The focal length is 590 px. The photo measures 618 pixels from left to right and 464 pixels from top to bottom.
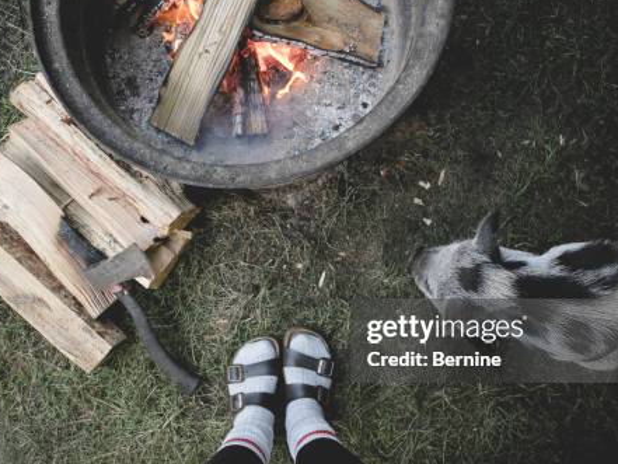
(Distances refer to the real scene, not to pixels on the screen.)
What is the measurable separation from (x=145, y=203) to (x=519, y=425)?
202cm

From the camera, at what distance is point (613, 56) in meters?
2.92

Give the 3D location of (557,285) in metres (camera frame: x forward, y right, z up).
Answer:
(2.31, 0.94, -0.20)

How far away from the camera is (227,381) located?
9.15 ft

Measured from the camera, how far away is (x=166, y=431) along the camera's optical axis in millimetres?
2773

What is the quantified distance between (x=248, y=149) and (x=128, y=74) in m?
0.58

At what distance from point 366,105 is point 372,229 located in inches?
26.2

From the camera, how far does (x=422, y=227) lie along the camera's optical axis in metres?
2.85

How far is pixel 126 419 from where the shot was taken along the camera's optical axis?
2.77 m

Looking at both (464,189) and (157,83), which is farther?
(464,189)

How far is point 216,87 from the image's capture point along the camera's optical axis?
2.18 metres

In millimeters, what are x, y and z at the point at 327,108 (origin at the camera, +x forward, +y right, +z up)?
(2415, 71, 498)

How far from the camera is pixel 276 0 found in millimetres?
2279

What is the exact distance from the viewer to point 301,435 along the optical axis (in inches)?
101

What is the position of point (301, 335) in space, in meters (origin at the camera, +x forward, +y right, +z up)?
(2.81, -0.03, -0.49)

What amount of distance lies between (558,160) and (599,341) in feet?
3.01

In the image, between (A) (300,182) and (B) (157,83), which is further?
(A) (300,182)

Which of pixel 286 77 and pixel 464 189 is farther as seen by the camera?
pixel 464 189

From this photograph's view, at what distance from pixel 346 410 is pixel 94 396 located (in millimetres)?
1218

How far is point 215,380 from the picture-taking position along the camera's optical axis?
111 inches

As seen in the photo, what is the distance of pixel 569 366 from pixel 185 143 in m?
2.07
